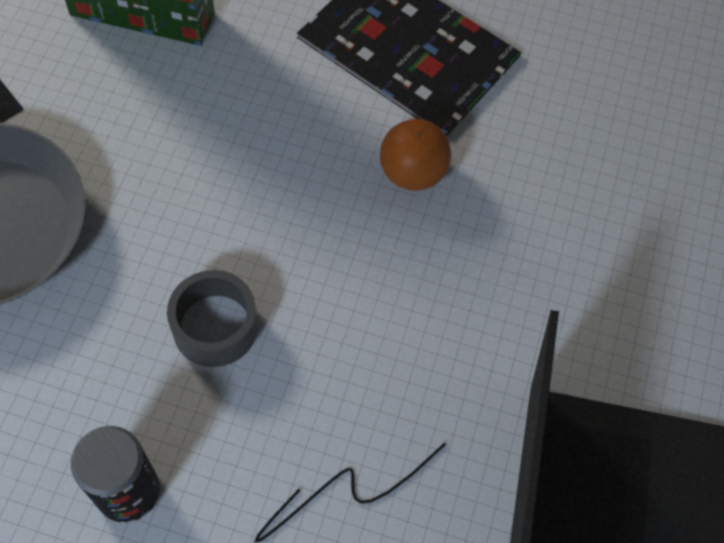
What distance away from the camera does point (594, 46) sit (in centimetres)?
133.6

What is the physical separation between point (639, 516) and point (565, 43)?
61.5 centimetres

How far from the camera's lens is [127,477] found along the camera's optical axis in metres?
0.945

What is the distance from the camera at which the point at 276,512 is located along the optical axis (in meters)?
1.055

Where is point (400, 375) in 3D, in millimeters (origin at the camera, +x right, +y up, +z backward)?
(42, -114, -1128)

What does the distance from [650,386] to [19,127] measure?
776mm

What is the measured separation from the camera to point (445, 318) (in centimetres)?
116.0

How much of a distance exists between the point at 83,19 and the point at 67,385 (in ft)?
1.630

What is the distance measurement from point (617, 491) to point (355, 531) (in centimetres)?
27.4

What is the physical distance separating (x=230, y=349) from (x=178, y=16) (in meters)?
0.444

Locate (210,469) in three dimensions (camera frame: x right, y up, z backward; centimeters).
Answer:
(-15.8, -20.7, -107.5)

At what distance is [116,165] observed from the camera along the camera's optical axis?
4.040 feet

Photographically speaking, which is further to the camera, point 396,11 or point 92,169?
point 396,11

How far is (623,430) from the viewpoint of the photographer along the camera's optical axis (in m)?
1.097

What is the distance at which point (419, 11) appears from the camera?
1338 millimetres

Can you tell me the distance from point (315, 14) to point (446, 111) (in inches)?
8.92

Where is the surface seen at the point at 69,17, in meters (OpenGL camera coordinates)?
(-0.377, 0.327, -1.325)

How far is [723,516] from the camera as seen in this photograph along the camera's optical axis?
3.480 feet

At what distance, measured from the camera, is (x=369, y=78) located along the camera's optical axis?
4.228 feet
